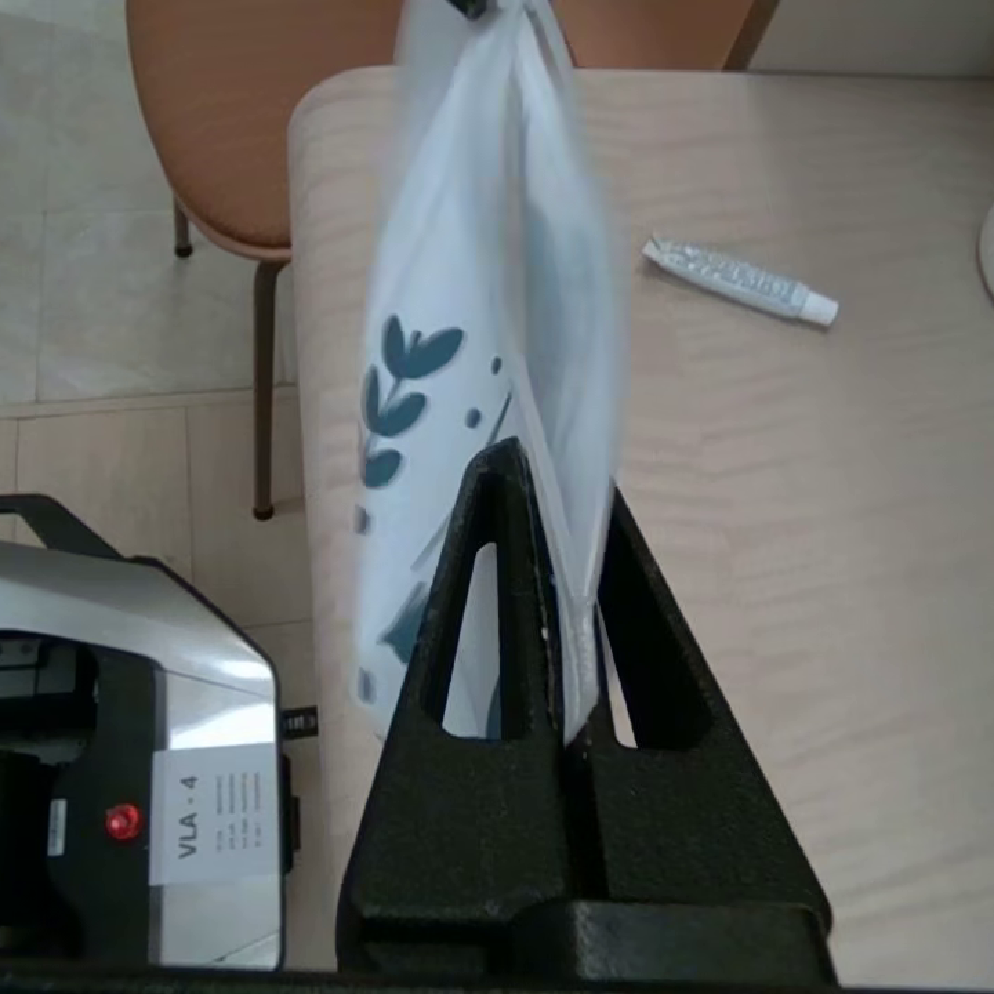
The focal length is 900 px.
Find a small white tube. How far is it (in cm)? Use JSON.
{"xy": [721, 274], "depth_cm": 32.7}
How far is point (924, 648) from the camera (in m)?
0.286
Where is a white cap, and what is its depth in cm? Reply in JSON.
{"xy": [819, 308], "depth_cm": 32.5}
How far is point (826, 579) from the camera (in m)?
0.292
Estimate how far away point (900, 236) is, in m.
0.355
